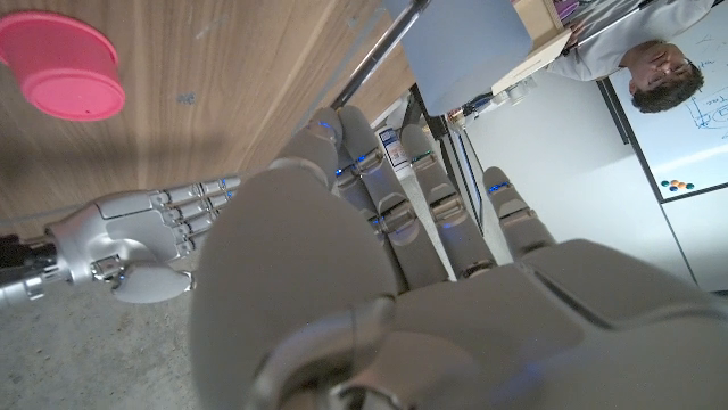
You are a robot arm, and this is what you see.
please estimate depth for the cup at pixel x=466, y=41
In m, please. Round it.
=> 0.18 meters
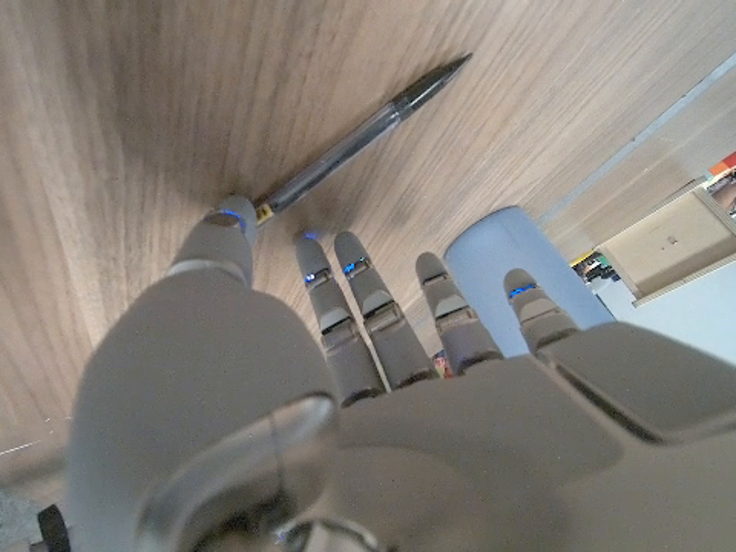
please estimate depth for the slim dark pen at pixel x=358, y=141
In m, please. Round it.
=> 0.14 meters
